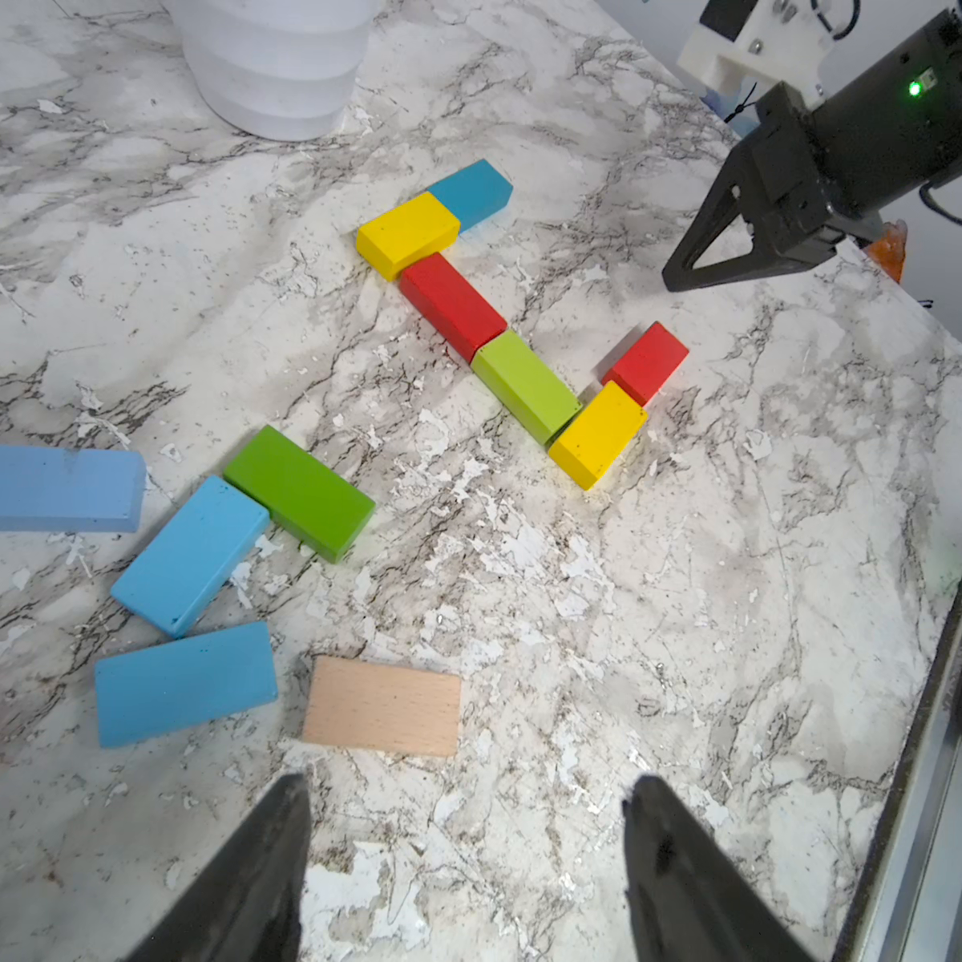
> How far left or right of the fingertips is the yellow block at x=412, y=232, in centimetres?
3.1 centimeters to the left
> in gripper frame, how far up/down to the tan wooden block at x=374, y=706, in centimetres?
7.7 centimeters down
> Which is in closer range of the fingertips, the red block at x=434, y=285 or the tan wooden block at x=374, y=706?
The tan wooden block
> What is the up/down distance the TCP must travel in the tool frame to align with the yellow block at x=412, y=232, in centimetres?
7.1 centimeters up
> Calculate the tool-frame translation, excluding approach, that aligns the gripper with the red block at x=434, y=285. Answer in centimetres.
1.7 centimeters to the left; 4.6 centimeters up
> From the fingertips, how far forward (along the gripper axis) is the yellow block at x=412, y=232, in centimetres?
28.8 centimeters
